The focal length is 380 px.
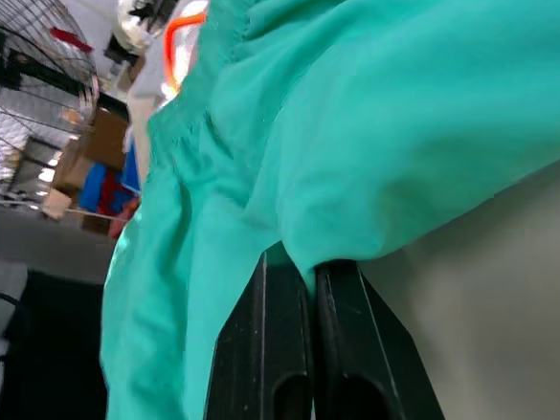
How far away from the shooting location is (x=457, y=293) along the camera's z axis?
9.2 cm

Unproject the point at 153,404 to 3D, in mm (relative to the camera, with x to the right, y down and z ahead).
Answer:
(-44, 68, 129)

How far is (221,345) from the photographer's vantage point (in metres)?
0.064

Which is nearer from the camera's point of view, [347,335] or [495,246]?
[347,335]

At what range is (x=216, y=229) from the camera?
0.423 feet

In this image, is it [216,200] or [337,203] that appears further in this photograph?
[216,200]

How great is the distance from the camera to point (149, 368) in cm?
13.5

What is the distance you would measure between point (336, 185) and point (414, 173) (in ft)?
0.050

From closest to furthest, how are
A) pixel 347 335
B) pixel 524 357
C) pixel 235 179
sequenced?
pixel 347 335, pixel 524 357, pixel 235 179

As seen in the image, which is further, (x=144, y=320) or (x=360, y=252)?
(x=144, y=320)

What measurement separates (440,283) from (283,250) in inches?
1.80

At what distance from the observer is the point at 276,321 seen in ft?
0.207

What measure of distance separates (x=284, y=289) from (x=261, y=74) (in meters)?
0.088

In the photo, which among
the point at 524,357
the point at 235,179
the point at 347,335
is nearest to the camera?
the point at 347,335

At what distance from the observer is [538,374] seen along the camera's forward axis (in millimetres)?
80

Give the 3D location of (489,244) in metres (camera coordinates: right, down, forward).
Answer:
(0.049, 0.008, 0.087)

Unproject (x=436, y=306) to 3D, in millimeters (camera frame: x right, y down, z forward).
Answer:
(40, 25, 95)

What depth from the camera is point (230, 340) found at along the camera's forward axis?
0.209 ft

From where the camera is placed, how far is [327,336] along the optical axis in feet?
0.208

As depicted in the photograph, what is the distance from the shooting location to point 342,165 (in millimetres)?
74

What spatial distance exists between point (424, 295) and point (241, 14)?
0.444 ft

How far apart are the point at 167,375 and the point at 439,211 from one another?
0.360 ft

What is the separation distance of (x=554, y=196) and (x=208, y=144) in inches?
4.91
